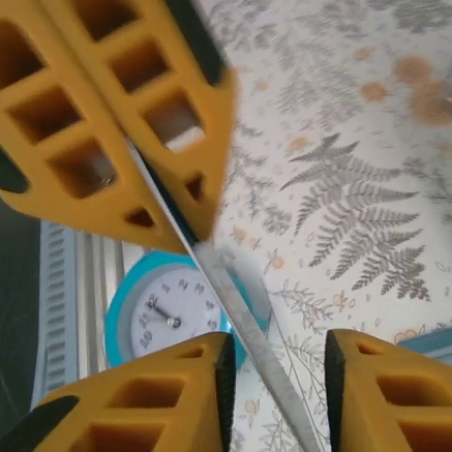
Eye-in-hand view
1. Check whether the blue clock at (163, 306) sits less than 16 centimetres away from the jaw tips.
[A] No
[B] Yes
A
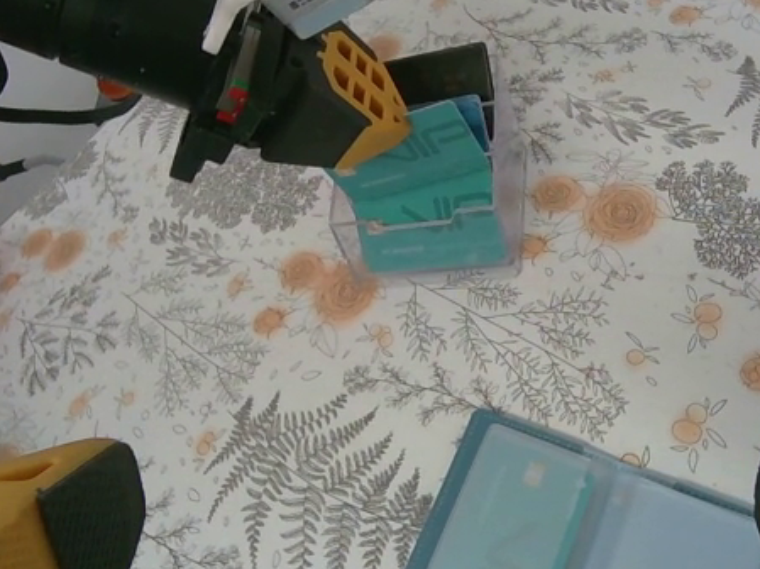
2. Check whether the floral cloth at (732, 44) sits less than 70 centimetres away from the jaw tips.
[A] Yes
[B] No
A
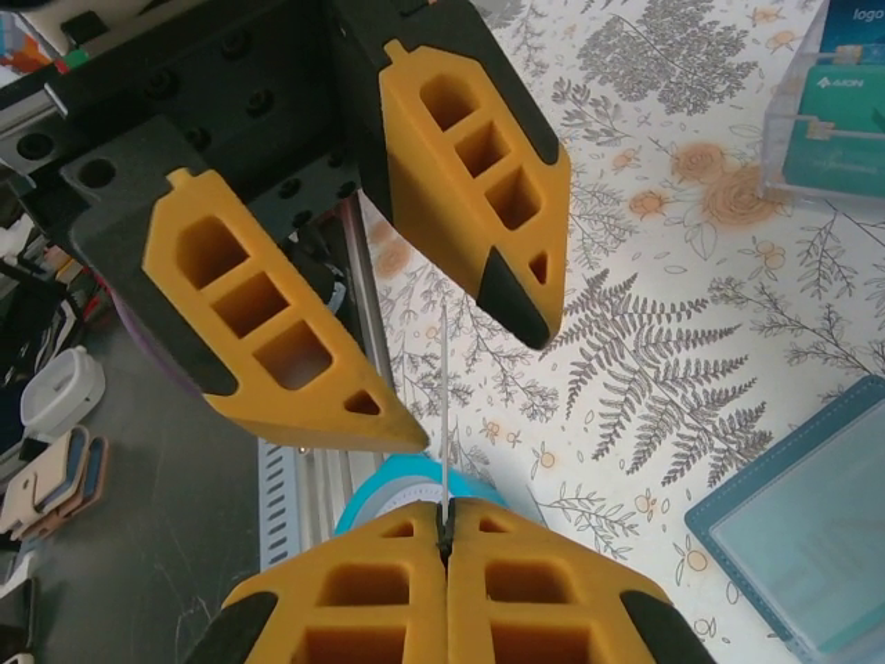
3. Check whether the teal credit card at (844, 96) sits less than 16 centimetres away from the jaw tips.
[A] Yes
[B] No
B
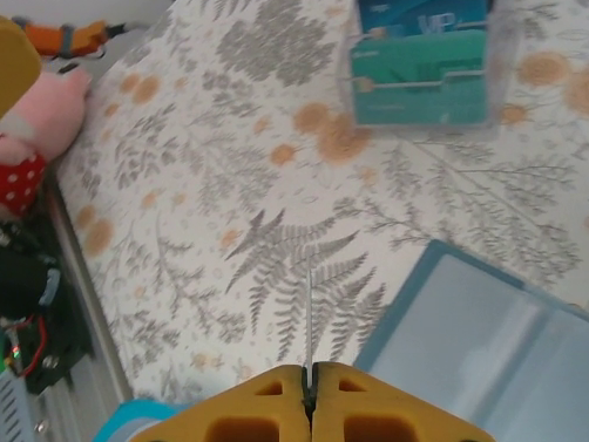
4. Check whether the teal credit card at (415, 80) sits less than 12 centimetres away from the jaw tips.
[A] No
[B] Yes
A
